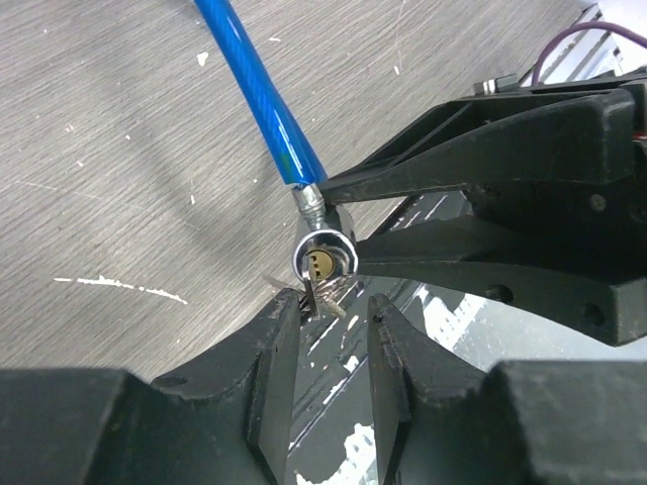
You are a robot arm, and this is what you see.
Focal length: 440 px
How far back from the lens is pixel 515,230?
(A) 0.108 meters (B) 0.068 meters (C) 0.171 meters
(C) 0.171 meters
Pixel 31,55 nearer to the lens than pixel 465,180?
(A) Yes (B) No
(B) No
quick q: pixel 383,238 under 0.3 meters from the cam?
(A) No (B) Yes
(B) Yes
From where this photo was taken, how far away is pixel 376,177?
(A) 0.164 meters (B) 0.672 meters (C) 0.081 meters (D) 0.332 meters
(A) 0.164 meters
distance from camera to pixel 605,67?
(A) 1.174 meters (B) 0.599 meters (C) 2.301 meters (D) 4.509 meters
(B) 0.599 meters
